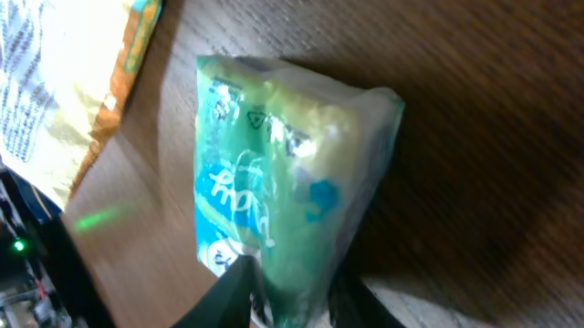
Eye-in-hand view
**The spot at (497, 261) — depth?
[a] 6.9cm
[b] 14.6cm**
a

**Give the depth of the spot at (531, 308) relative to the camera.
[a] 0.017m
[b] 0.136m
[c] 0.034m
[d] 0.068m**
d

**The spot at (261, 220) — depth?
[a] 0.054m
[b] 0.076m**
b

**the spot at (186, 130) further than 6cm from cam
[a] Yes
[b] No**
a

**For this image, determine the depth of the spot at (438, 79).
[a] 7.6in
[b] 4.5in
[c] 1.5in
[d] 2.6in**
d

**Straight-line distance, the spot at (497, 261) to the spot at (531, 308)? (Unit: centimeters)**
1.2cm

